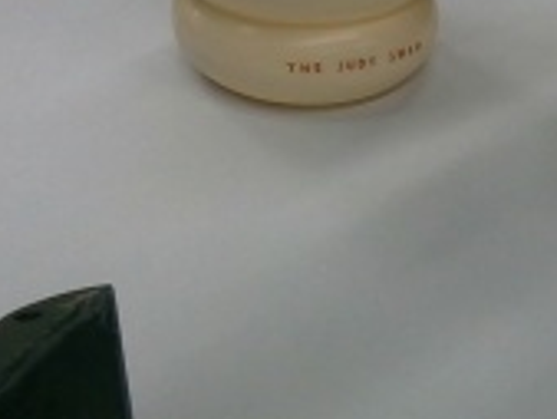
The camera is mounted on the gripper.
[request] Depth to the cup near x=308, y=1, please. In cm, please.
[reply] Approximately 24.6 centimeters.
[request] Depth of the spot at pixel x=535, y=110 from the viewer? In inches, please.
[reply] 10.8 inches or so.
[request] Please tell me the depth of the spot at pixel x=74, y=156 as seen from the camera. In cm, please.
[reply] 26.2 centimeters.
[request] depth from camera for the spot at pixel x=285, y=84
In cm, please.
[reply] The spot at pixel x=285, y=84 sits about 26.6 centimeters away.
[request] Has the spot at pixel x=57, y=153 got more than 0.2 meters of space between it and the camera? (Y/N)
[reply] Y
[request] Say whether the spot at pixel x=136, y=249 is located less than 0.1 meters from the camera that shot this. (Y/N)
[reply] N
